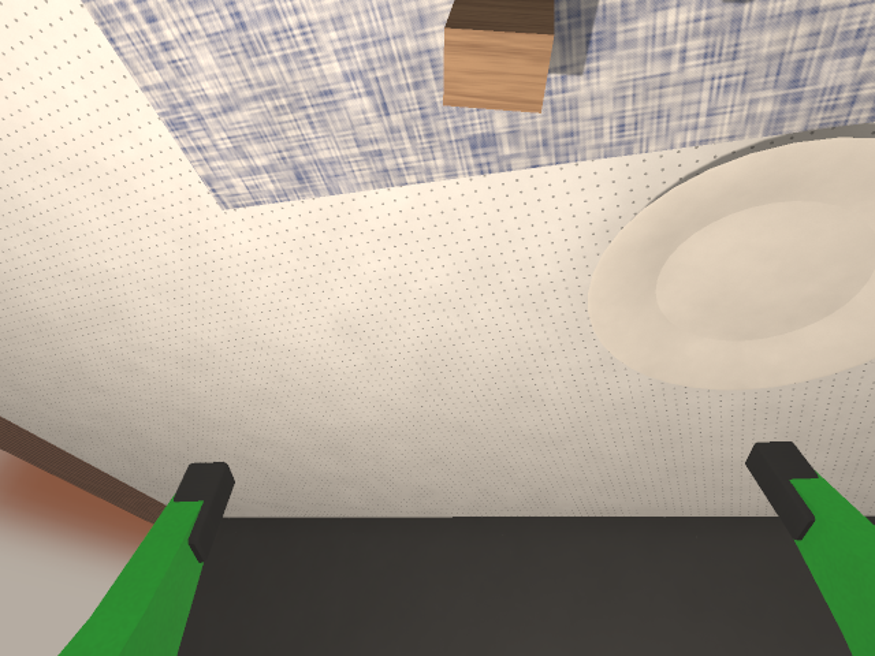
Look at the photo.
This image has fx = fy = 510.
you're the gripper. is the block seen at 498,53 less than 9 centimetres from your fingertips? no
In the direction the fingers point, how far is point 521,227 ahead of the jaws? Approx. 30.2 centimetres.
How far left or right of the fingertips is the plate seen at 748,272? It's 23.8 centimetres to the right.
find the forward offset of the plate seen at 748,272 from the fingertips along the gripper's pointing direction Around 27.1 centimetres forward.
Does the end effector have to travel left to line up with point 521,227? no
Looking at the image, how far left or right of the fingertips is point 562,234? 9.5 centimetres to the right or so.
